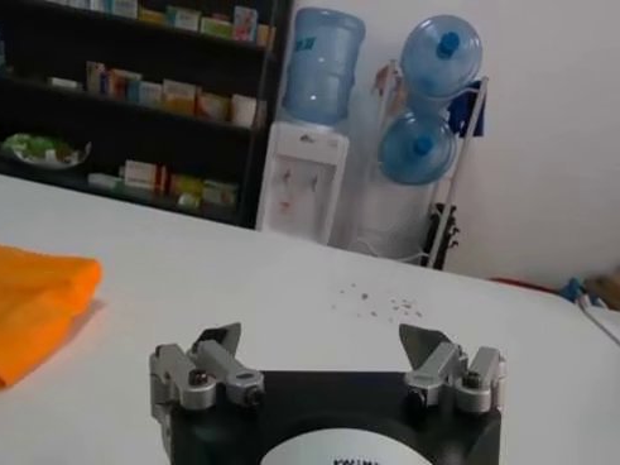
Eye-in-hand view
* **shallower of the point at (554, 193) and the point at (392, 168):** point at (392, 168)
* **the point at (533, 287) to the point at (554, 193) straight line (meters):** 0.47
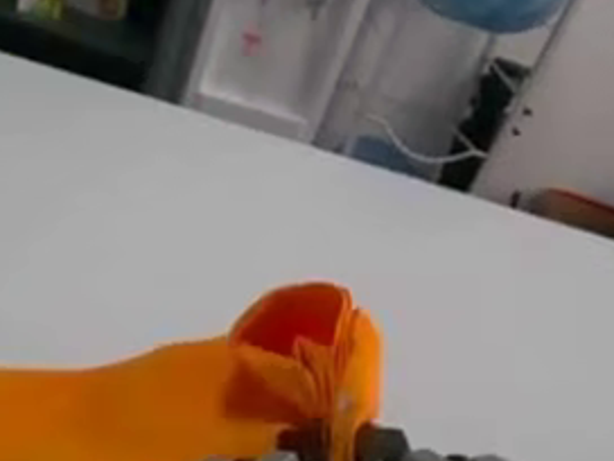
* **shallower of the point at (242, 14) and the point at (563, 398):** point at (563, 398)
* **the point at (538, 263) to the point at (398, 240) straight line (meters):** 0.13
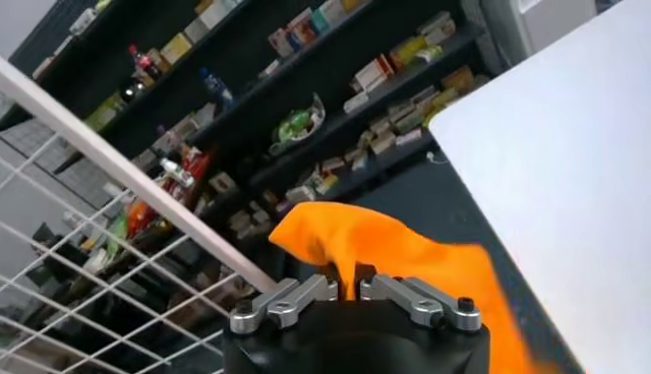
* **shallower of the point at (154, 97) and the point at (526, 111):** point at (526, 111)
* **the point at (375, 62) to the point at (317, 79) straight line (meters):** 0.32
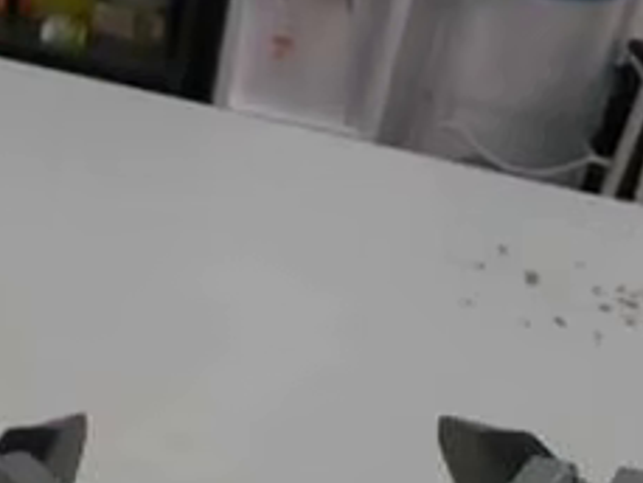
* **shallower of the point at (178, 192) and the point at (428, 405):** point at (428, 405)
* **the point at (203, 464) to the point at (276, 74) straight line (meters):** 1.35
